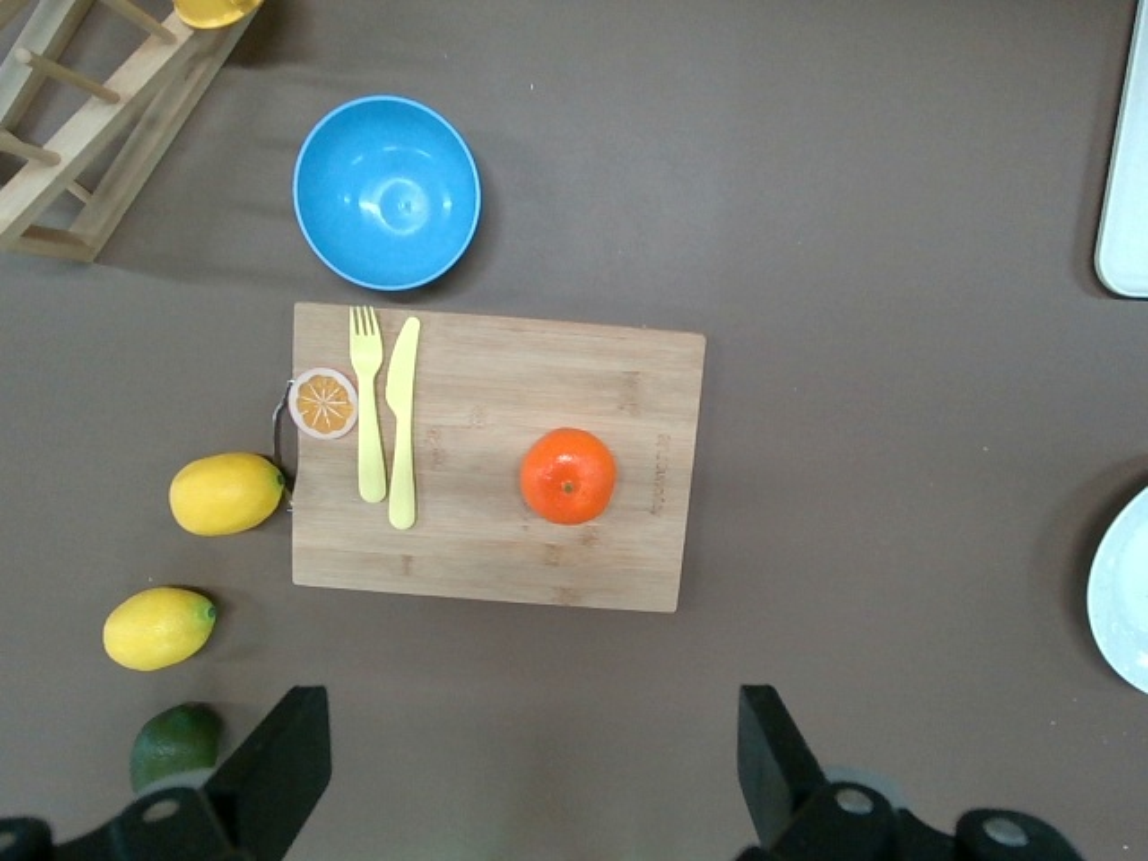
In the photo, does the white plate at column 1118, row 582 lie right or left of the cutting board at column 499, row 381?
right
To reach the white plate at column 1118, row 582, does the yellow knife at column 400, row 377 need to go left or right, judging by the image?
right
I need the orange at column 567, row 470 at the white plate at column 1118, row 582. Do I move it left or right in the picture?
right
